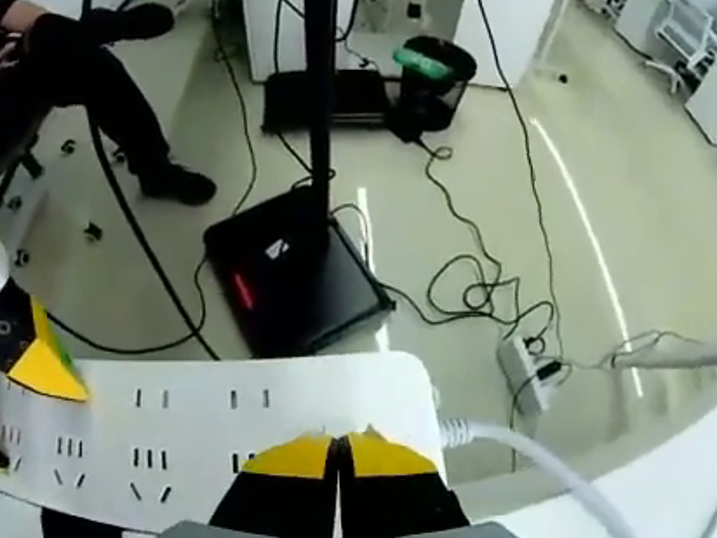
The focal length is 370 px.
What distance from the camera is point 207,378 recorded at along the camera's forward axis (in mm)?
130

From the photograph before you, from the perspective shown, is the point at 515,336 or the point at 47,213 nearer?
the point at 515,336

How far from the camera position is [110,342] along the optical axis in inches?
33.55

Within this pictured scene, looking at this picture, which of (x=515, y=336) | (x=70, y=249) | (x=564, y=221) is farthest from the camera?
(x=564, y=221)

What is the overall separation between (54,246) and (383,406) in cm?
135.9

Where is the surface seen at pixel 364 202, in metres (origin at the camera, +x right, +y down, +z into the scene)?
(0.019, -0.203, 1.117)

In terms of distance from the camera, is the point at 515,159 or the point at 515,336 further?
the point at 515,159

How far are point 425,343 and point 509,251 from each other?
41.3 cm

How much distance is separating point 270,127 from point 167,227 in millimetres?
507

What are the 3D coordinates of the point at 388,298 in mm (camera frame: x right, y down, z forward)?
(76, 74, 915)

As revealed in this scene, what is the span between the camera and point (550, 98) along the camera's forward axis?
1.52 meters

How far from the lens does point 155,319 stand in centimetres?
89.7

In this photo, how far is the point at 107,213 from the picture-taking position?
1033 mm

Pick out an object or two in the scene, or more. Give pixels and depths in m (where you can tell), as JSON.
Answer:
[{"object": "floor socket strip", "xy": [531, 361], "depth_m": 0.818}, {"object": "pole", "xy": [321, 73], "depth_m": 0.476}, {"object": "white cable", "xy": [566, 483]}, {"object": "power strip", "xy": [218, 430], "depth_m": 0.119}, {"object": "dark bin", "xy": [435, 65], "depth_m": 0.999}]

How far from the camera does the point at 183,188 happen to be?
1027 millimetres

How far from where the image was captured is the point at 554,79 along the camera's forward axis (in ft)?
5.35

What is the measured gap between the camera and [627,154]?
1.42m
